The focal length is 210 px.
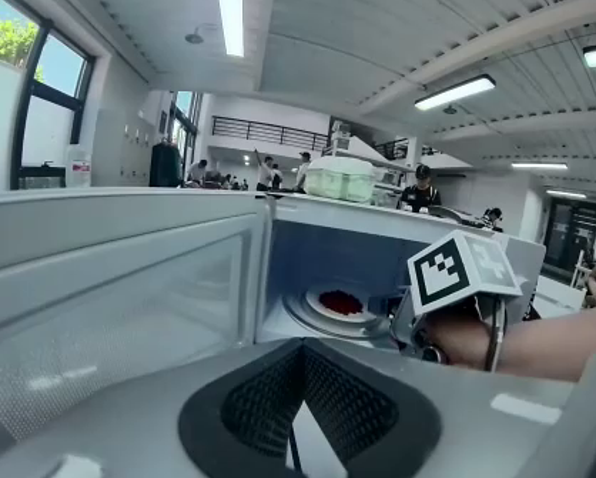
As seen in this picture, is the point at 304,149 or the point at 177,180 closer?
the point at 177,180

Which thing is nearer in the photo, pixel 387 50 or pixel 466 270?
pixel 466 270

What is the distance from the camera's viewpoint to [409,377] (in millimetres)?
65

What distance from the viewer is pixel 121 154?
81.22 inches

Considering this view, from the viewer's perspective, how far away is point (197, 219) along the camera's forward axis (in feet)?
0.48

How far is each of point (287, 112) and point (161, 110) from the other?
2696 millimetres

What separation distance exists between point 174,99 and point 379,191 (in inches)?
178.82

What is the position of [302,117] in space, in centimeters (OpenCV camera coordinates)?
(10.4, -284.6, 464.2)

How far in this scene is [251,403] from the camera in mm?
69

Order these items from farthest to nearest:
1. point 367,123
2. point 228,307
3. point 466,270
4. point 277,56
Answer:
point 367,123 > point 277,56 > point 228,307 > point 466,270

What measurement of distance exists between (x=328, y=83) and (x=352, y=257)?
3.51 meters

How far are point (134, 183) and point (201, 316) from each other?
3.24m

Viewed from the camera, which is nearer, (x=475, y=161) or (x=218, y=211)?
(x=218, y=211)

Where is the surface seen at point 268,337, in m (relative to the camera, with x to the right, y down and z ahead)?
(-0.048, 0.160, 0.332)

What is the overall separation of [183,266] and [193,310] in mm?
45

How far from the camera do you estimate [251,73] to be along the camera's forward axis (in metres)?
2.82

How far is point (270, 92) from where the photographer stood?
3.21 metres

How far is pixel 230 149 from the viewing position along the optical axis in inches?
184.85

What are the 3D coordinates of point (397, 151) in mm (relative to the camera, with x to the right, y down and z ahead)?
(2389, -2113, 4700)

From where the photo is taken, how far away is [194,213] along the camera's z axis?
14.3 cm

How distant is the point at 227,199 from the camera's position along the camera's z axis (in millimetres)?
182

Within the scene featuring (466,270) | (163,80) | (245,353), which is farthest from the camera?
(163,80)

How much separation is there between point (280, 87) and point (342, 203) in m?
3.90
